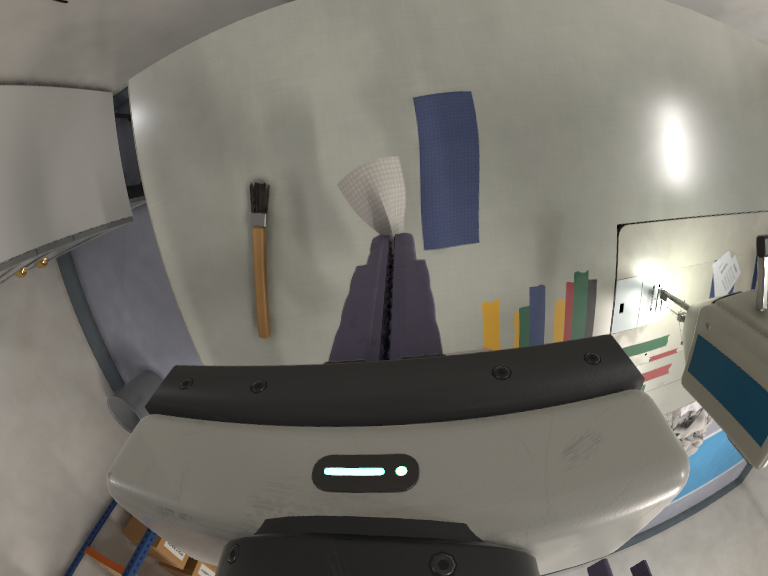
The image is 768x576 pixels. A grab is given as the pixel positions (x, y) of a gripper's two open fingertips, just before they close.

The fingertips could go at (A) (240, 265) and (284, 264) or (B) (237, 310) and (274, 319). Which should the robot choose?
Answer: A

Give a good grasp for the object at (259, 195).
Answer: [[246, 263], [278, 265]]

